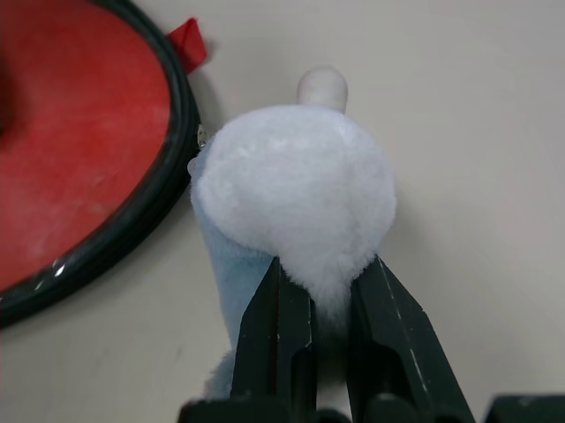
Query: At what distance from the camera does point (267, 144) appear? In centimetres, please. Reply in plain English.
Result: It's 7.9 cm away.
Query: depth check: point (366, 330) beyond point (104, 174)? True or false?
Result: False
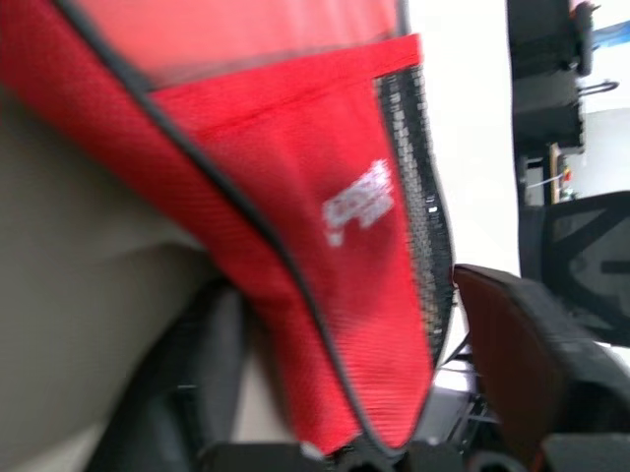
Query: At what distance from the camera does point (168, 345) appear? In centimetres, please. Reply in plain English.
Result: It's 7.3 cm away.
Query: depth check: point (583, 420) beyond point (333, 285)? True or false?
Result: False
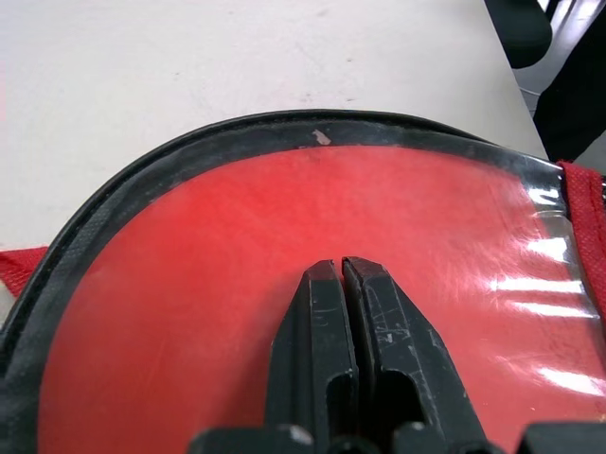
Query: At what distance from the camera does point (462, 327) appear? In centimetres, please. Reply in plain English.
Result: It's 10.7 cm away.
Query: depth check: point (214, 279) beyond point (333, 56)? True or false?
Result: False
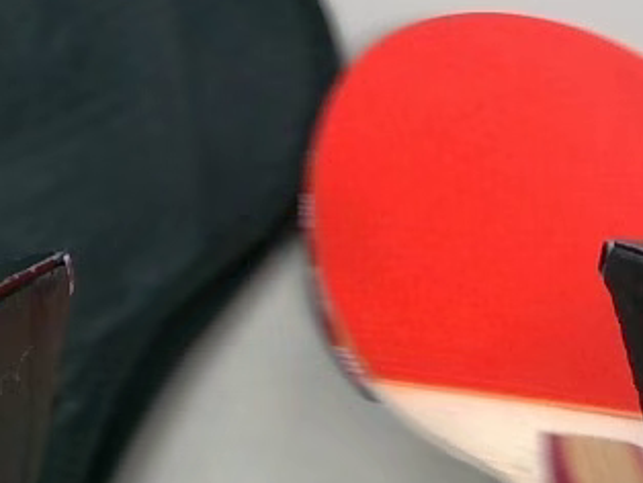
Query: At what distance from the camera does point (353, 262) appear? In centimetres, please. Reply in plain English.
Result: It's 20.8 cm away.
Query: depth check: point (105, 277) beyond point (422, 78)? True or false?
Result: False
